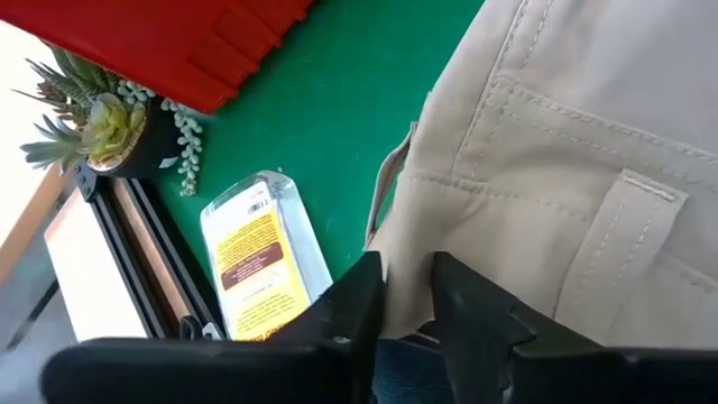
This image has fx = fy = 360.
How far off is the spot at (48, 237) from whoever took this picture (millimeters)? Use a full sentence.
Relative to the camera, the spot at (48, 237) sits at a depth of 479 millimeters.
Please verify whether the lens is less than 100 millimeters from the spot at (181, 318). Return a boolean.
False
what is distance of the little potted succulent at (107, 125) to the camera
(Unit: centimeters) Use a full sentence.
Measured from the camera, the little potted succulent at (107, 125) is 33.0 centimeters away.
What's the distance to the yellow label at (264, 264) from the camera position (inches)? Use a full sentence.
The estimated depth of the yellow label at (264, 264) from the camera is 10.0 inches.
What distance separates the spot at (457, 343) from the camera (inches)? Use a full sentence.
The depth of the spot at (457, 343) is 3.1 inches.
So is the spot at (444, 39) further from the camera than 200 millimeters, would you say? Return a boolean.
True
